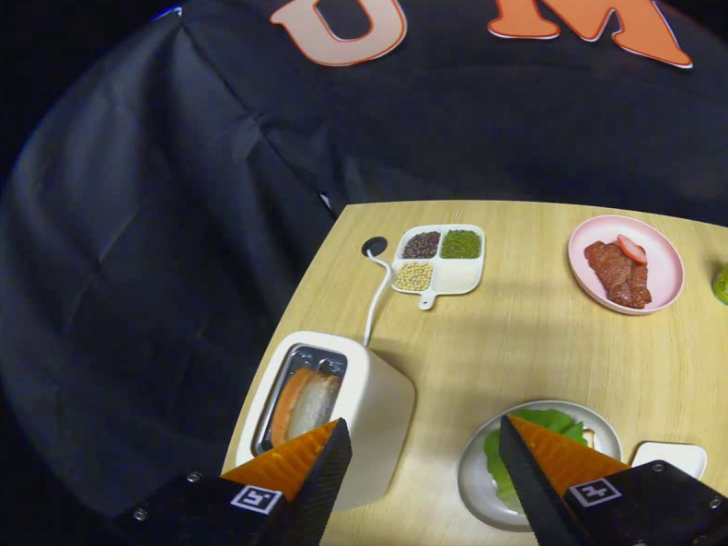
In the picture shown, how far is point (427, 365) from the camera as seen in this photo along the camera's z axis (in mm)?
408

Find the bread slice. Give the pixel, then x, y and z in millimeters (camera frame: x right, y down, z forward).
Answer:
(305,406), at (-61, 140, 254)

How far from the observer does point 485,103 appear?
0.475m

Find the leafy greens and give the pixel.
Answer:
(541, 418)

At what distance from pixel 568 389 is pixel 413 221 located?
0.481 m

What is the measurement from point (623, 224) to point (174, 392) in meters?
1.164

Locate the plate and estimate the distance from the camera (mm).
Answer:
(474, 489), 251 mm

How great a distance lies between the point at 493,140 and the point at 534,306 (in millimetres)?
416

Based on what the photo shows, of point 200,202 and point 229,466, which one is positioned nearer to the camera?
point 229,466

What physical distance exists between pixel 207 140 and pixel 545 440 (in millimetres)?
964

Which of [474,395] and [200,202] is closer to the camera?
[474,395]

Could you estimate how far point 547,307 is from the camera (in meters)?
0.385

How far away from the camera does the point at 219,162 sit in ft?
2.475

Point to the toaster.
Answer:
[377, 401]

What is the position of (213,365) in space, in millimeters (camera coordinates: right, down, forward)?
(-479, 304, 808)

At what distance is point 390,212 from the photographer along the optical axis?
2.277 ft

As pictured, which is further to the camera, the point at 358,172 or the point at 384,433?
the point at 358,172

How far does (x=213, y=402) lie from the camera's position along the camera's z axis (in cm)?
77.4

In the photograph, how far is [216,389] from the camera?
797 millimetres

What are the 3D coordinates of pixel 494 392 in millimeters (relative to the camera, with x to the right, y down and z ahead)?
(167, 180, 339)

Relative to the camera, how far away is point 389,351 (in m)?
0.450
